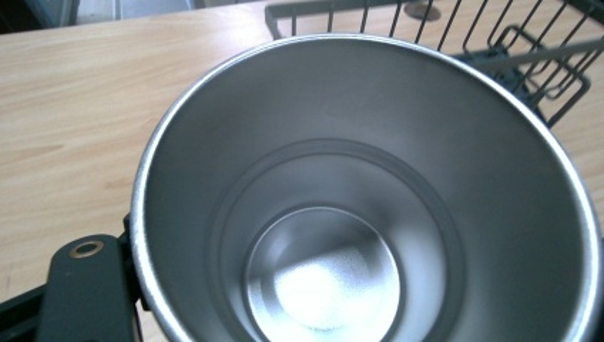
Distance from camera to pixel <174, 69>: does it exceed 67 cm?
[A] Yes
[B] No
B
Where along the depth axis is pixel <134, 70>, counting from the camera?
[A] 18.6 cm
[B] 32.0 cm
B
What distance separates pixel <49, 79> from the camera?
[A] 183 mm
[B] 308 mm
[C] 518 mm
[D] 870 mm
B
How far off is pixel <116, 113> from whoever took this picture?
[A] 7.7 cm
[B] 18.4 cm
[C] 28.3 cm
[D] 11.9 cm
C
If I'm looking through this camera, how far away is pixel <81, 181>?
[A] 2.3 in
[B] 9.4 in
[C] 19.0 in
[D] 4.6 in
B
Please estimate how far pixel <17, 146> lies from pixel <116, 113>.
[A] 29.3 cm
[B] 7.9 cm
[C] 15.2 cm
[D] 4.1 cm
B
